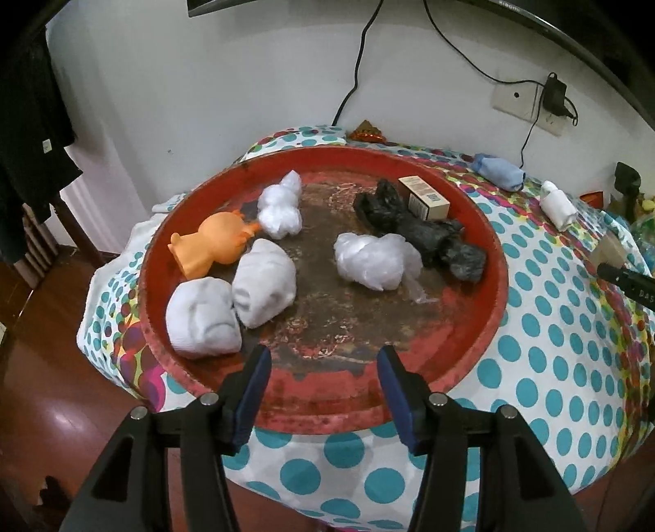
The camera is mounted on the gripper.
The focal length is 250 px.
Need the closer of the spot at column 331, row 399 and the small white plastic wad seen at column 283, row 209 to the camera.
the spot at column 331, row 399

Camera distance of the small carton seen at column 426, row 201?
0.229 metres

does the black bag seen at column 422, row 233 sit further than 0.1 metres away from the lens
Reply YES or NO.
YES

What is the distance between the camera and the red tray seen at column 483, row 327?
0.133 metres

